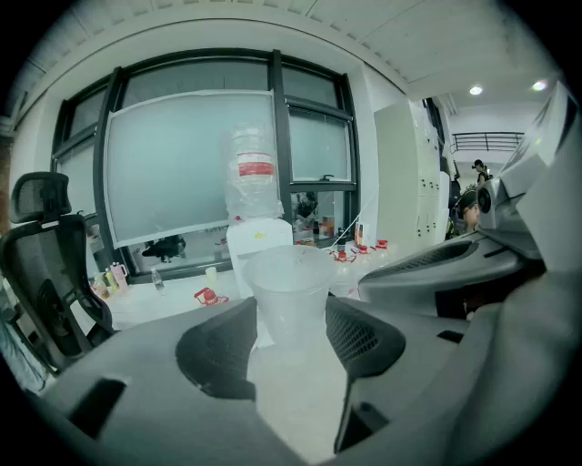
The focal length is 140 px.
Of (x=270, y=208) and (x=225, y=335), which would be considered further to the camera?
(x=270, y=208)

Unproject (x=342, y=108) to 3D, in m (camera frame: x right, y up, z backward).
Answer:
(0.611, 1.495, -1.275)

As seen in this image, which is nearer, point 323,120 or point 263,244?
point 263,244

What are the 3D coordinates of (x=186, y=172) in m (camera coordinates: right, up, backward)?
(-0.828, 0.469, -0.877)

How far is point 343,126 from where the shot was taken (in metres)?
1.313

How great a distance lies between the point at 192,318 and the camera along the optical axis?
0.063 meters

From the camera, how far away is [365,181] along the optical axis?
138.8cm

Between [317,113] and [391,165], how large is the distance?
2.942ft

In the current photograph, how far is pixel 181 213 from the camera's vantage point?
36.37 inches

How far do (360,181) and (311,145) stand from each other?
701 mm

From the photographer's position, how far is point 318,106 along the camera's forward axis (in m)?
1.073

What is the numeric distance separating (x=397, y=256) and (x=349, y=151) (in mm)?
1249

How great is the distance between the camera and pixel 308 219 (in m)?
1.706

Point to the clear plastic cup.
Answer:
[289,282]

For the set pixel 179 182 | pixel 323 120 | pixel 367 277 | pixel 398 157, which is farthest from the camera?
pixel 323 120

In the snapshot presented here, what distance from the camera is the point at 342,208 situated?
173.6 cm

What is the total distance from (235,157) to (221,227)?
797 mm

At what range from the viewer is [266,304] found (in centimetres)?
9.8
